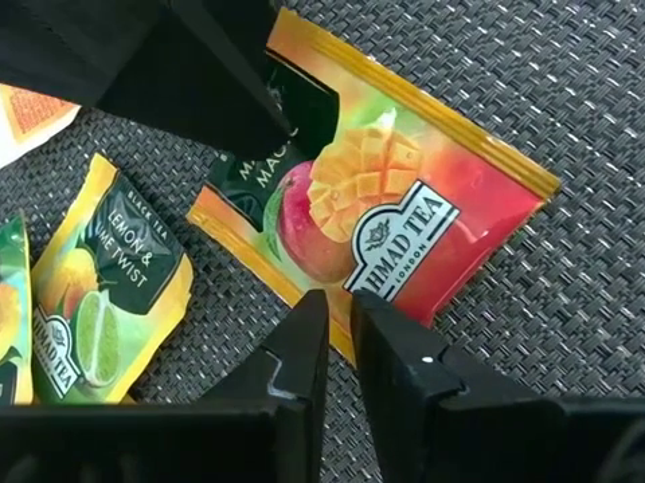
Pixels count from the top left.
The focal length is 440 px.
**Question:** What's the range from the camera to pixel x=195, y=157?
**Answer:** Approximately 13.4 cm

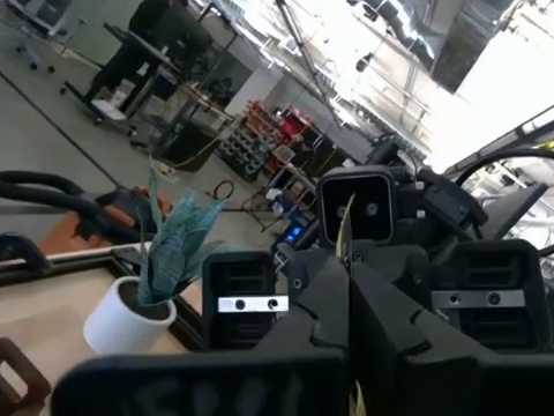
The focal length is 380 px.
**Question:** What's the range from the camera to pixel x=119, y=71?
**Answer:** Approximately 414.1 cm

